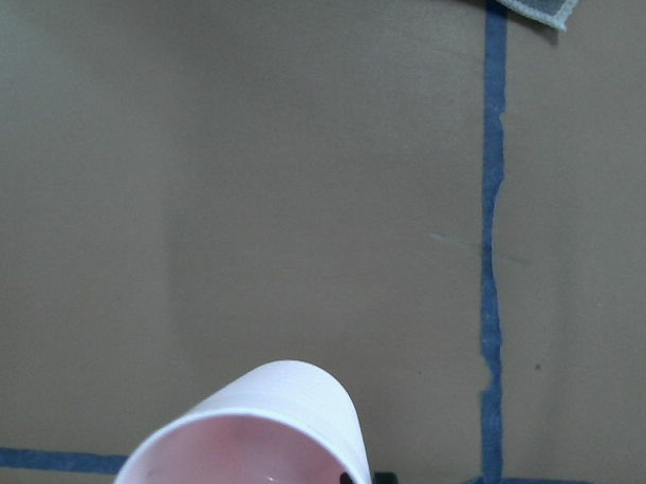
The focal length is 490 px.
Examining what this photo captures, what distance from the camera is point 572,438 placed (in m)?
0.227

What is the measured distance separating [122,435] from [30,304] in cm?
8.3

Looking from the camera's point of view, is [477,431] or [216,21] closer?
[477,431]

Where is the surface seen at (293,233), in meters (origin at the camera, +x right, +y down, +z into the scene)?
(-0.015, -0.004, 0.244)

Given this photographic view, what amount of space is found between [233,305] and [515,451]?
0.497 feet

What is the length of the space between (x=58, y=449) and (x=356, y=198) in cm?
19.9

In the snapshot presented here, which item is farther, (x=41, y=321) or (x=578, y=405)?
(x=41, y=321)

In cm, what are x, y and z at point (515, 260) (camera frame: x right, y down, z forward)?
(9.2, 0.9, 23.3)

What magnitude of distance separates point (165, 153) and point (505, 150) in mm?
170

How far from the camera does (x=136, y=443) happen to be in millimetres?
247

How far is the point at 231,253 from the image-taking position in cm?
24.6

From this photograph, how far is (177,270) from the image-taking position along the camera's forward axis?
24.8 cm

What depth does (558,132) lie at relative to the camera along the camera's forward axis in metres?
0.234

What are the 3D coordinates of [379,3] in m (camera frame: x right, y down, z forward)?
(0.028, -0.120, 0.245)

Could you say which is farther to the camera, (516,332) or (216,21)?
(216,21)

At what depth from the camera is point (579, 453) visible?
22.7 centimetres

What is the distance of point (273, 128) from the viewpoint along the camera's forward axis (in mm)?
247

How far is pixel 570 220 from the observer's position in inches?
9.11

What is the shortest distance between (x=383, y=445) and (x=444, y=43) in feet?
0.650

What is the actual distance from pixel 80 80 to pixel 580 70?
0.253m

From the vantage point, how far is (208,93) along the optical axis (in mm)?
251
